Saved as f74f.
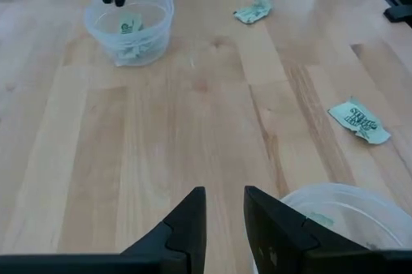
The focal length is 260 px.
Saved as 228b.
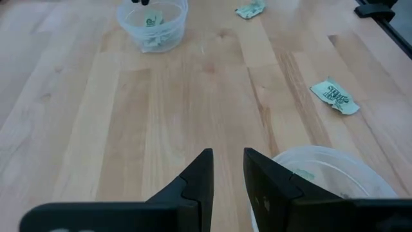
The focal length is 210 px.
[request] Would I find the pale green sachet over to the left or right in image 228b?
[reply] Right
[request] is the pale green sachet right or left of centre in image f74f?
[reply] Right
